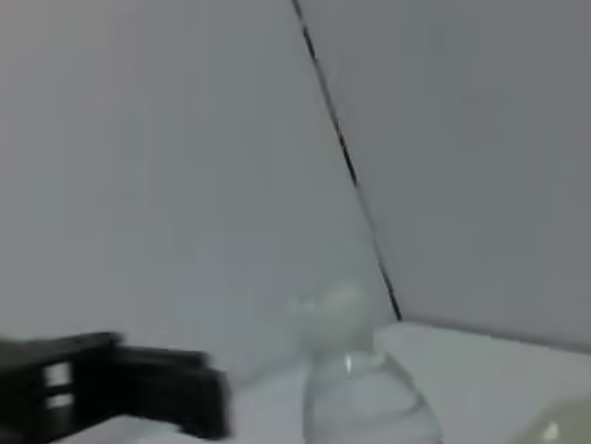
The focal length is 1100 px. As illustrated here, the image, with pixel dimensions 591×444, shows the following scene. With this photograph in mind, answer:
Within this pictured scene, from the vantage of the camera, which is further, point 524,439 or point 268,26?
point 268,26

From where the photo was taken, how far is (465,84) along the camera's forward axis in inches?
32.18

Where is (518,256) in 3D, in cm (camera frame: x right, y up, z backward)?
(17.1, -2.7, -84.4)

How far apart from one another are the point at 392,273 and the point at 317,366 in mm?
567

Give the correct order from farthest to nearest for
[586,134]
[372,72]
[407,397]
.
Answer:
[372,72] → [586,134] → [407,397]

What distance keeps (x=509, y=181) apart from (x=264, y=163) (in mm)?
263

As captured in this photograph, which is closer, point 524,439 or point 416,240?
point 524,439

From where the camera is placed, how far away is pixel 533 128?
0.77 metres

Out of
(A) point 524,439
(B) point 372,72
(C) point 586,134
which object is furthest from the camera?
(B) point 372,72

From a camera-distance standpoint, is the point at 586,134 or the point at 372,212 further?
the point at 372,212

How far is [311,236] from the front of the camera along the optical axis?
102.2 centimetres

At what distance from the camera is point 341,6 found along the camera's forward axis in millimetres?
930

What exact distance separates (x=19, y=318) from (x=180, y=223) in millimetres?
156

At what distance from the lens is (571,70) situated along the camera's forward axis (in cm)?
71.0

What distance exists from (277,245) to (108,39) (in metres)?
0.24

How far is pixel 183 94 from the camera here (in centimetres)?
96.6

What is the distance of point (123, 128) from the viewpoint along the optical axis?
3.104 feet

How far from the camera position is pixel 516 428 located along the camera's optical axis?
0.72 metres

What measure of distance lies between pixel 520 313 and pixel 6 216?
1.384ft

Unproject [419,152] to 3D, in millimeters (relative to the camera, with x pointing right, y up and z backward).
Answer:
(103, 57, -909)

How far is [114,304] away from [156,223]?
0.254 feet

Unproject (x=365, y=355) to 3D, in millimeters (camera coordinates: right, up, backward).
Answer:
(29, -56, -465)

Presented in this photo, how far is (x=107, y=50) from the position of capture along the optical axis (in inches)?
36.83
